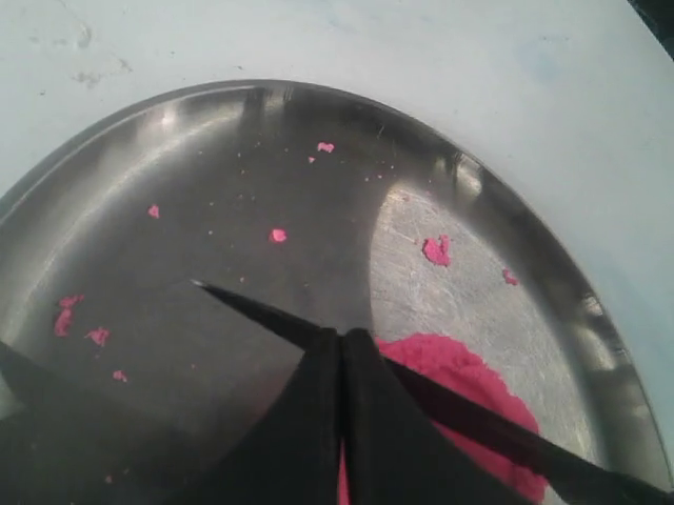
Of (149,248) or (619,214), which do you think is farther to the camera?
(619,214)

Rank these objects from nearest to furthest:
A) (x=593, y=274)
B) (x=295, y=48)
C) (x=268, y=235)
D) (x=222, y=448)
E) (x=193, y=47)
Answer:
(x=222, y=448) → (x=268, y=235) → (x=193, y=47) → (x=295, y=48) → (x=593, y=274)

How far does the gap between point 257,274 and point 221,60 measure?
94mm

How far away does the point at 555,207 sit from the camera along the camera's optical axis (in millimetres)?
297

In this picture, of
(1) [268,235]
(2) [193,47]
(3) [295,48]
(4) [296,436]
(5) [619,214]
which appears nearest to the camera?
(4) [296,436]

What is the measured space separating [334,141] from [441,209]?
6.0 cm

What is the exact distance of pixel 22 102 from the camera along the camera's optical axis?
0.157 m

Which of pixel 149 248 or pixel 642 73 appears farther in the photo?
pixel 642 73

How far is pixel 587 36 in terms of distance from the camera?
46.9cm

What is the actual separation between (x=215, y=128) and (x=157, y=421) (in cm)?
10.0

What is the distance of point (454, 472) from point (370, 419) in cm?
1.7

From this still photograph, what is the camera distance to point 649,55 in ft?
1.799

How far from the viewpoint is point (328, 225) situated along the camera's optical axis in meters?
0.199

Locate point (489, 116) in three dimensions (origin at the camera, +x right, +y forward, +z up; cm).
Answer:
(9.1, 30.7, 6.7)

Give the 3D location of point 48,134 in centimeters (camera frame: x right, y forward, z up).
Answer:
(-8.6, 15.7, 2.8)

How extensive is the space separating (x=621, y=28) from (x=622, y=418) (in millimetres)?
461

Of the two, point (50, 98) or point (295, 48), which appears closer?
point (50, 98)

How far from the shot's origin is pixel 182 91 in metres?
0.176

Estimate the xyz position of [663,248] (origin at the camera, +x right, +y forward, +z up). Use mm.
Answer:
(217, 346, -13)

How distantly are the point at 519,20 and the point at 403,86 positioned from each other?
189 mm

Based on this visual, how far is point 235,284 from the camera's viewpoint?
167 millimetres

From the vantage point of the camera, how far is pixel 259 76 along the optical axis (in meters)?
0.219

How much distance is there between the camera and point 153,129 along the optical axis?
16.8 centimetres
